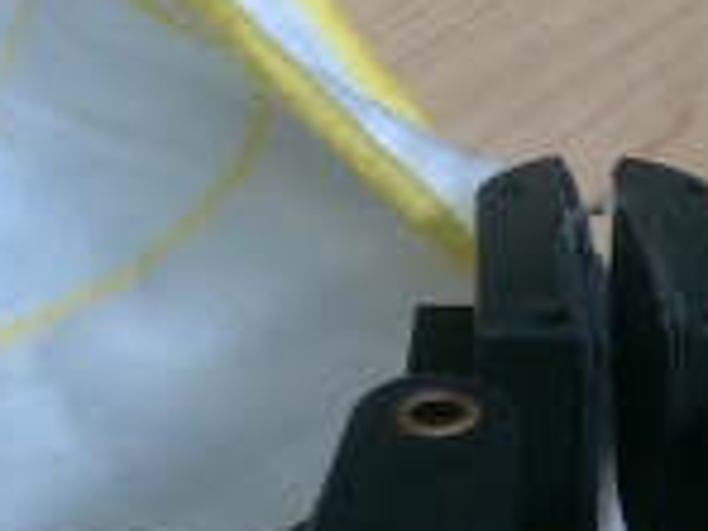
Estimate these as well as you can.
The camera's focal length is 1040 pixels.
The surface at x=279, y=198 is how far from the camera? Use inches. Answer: It's roughly 6.5 in from the lens.
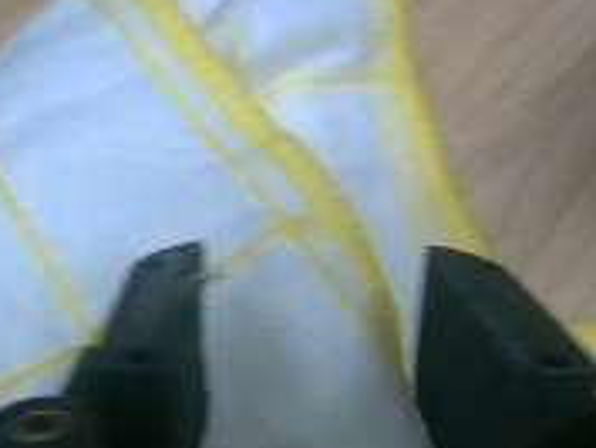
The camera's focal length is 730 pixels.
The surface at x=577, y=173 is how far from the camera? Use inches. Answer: It's roughly 6.9 in from the lens.
